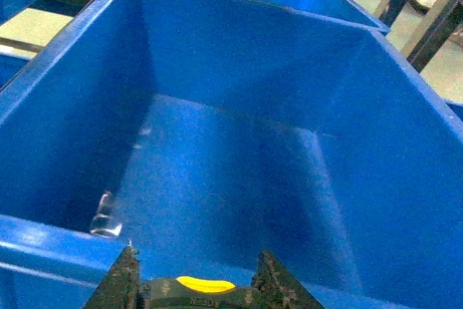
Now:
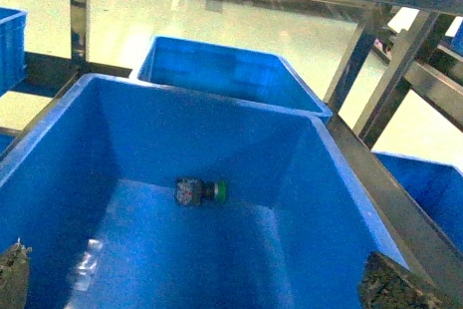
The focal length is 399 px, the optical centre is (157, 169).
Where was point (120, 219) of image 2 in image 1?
[159, 131]
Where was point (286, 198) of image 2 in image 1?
[333, 119]
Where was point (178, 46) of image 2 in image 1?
out of view
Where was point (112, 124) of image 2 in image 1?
[151, 31]
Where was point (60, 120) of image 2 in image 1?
[106, 10]
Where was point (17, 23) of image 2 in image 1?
out of view
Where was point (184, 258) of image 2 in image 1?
[226, 172]
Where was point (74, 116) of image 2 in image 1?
[117, 12]
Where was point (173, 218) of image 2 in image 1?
[213, 134]
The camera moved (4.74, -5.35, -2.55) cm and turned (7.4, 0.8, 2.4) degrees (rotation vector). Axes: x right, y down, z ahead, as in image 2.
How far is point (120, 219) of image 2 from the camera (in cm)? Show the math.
In image 1: (159, 131)
Lens distortion: small
Corrected for the turn = (159, 131) rotated by (-7.4, -0.8, -2.4) degrees = (153, 183)
Disparity in y = 183 − 219 = -36 px
Pixels from centre = 183 − 169 = 14 px
Depth = (focal length × move down − pixels from centre × move ahead) / disparity = (399 × (-5.35) − 14 × (-2.55)) / (-36) = (-2134.65 − (-35.7)) / (-36) = -2098.95 / (-36) = 58.3 cm
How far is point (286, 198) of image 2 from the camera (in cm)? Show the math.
In image 1: (333, 119)
Lens distortion: small
Corrected for the turn = (333, 119) rotated by (-7.4, -0.8, -2.4) degrees = (324, 164)
Disparity in x = 324 − 286 = 38 px
Pixels from centre = 324 − 157 = 167 px
Depth = (focal length × move right − pixels from centre × move ahead) / disparity = (399 × 4.74 − 167 × (-2.55)) / 38 = (1891.26 − (-425.85)) / 38 = 2317.11 / 38 = 61.0 cm
